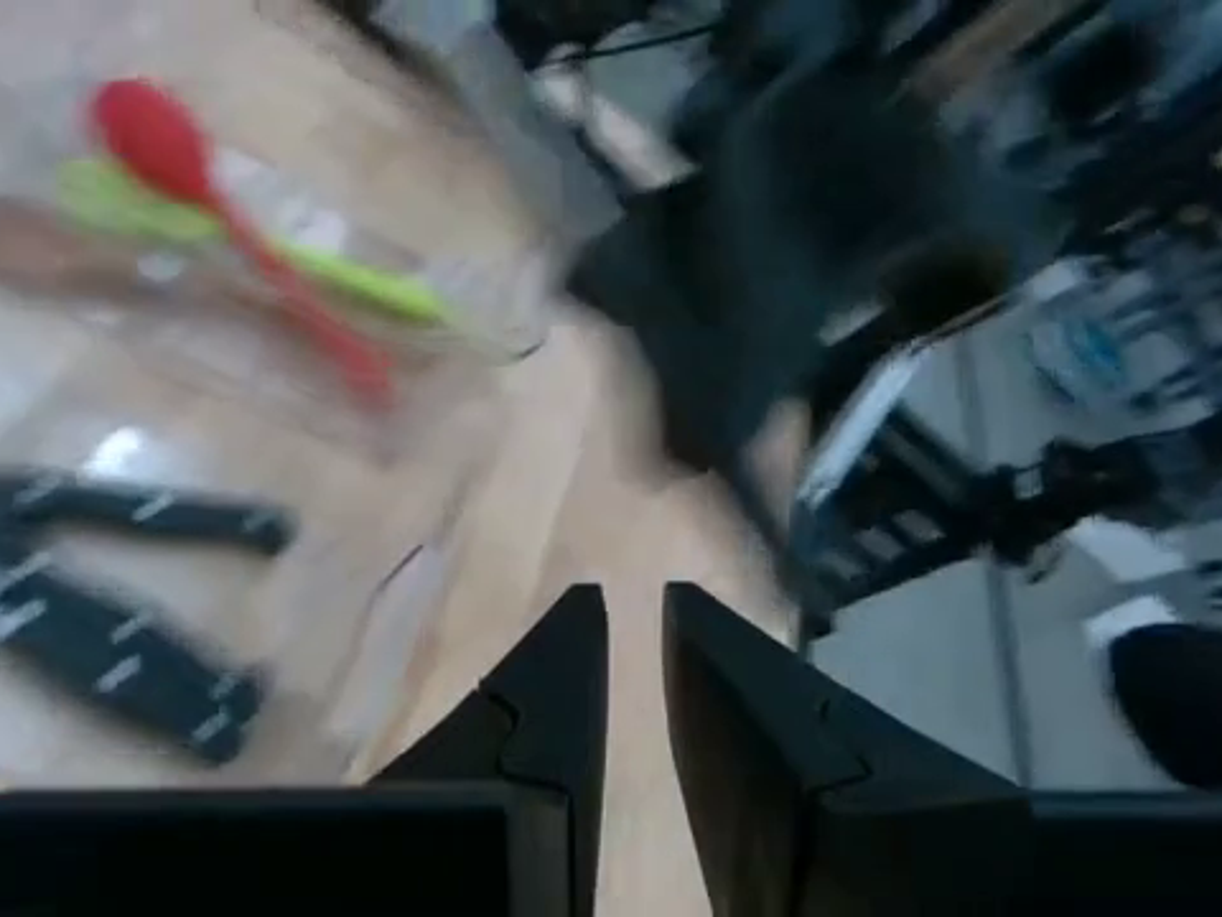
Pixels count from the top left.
Test: the black handle located at (100,648) width greater than 80 millimeters?
A: No
B: Yes
A
Please identify which of the black handle located at (100,648) and the red spoon located at (146,128) is nearest the camera.
A: the red spoon
B: the black handle
B
Give an estimate of the overall length of the black handle located at (100,648).
A: 91 millimeters
B: 54 millimeters
C: 32 millimeters
A
Roughly how far is the red spoon located at (146,128) from the black handle located at (100,648) in the actual scene?
A: 163 millimeters
B: 556 millimeters
C: 245 millimeters
D: 369 millimeters
C
